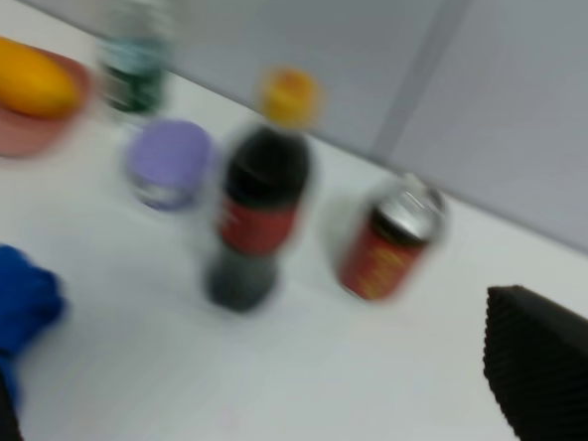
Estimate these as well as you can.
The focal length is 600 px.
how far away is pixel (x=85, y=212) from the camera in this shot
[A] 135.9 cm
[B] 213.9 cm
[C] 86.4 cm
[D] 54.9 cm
D
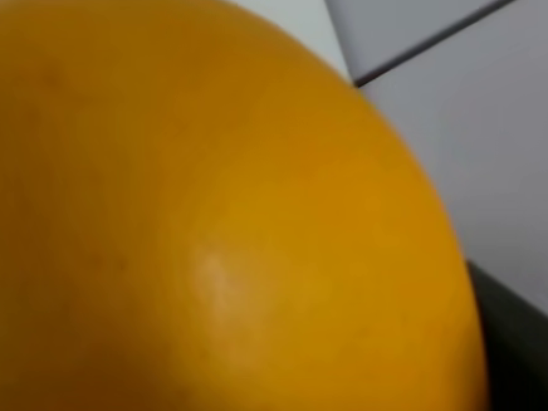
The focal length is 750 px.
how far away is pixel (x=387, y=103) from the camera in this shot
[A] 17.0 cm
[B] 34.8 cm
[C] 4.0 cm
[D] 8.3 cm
B
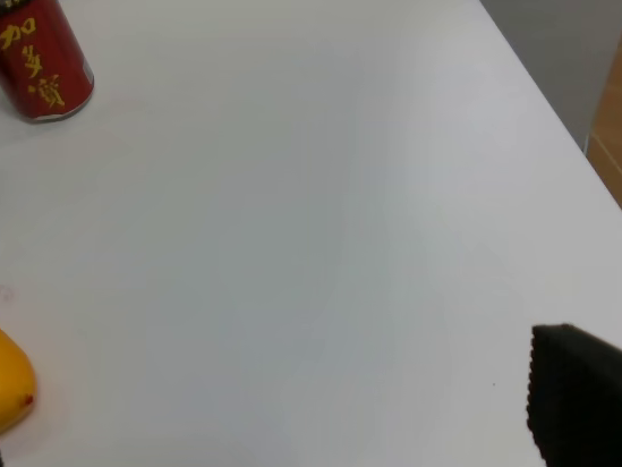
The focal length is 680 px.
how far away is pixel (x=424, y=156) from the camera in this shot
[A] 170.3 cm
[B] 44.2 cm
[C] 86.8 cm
B
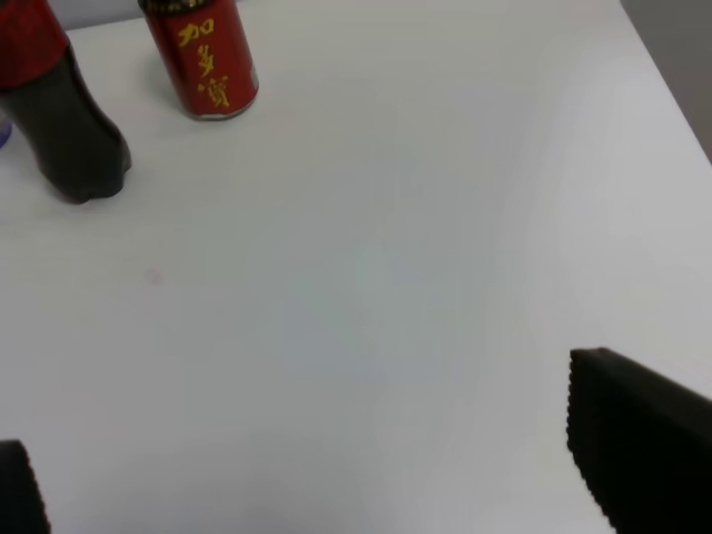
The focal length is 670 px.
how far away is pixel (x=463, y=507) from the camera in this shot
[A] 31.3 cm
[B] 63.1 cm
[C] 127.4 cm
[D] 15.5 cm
A
